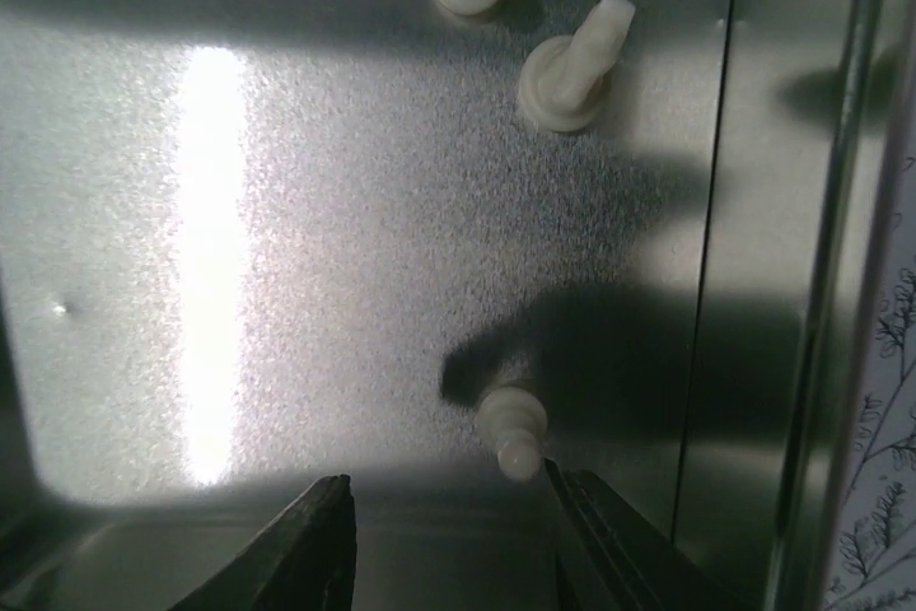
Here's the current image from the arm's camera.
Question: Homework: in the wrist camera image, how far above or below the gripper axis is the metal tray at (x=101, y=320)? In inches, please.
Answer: Moving 0.6 in up aligns it.

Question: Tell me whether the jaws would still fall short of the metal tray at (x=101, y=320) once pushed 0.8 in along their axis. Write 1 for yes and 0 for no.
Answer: 1

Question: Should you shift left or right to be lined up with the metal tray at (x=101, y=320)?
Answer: Left.

